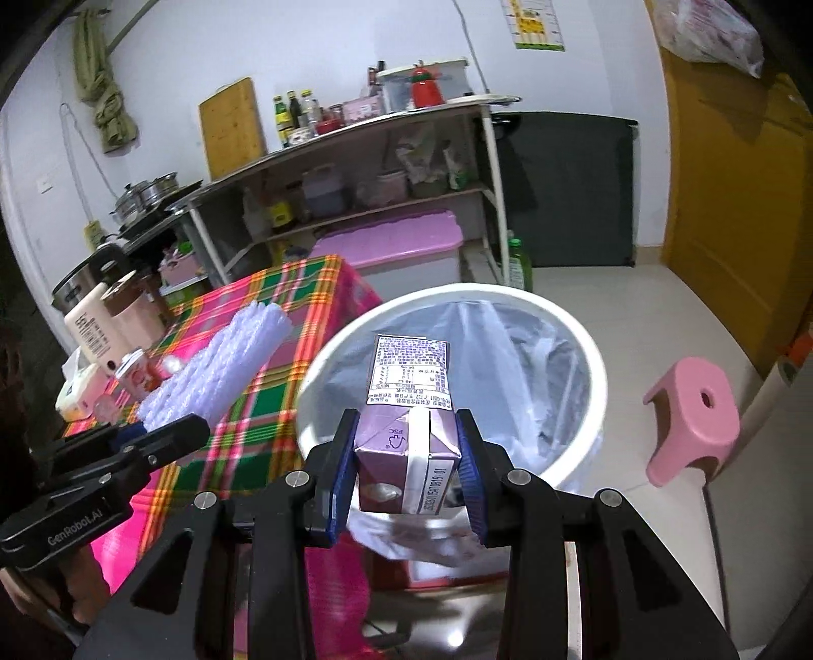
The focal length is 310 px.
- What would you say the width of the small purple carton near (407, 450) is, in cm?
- 3.4 cm
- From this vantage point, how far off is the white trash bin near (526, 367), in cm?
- 30.4 cm
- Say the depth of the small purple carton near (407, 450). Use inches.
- 3.8 in
